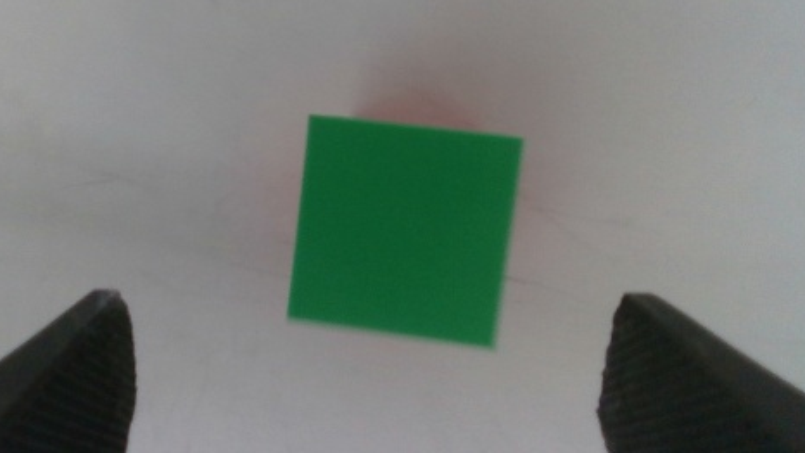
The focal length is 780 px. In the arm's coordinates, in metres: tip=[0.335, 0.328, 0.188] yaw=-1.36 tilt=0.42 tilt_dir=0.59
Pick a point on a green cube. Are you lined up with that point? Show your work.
Green cube: at (406, 232)
Spot straight below the gripper: (399, 286)
Error right in the picture ≈ 0.002 m
Error up in the picture ≈ 0.012 m
Picture right, in the arm's axes = (cos(yaw), sin(yaw)) = (cos(-1.36), sin(-1.36)) = (0.209, -0.978)
Picture up, in the arm's axes = (-sin(yaw), cos(yaw)) = (0.978, 0.209)
Move = error right × picture right + error up × picture up = 0.002 × (0.209, -0.978) + 0.012 × (0.978, 0.209) = (0.012, 0.001) m
Target = tip + move = (0.335, 0.328) + (0.012, 0.001) = (0.347, 0.329) m
Distance to move = √(0.012² + 0.001²) = 0.012 m
Lined up (within 0.02 m)? 0.012 < 0.02, so yes
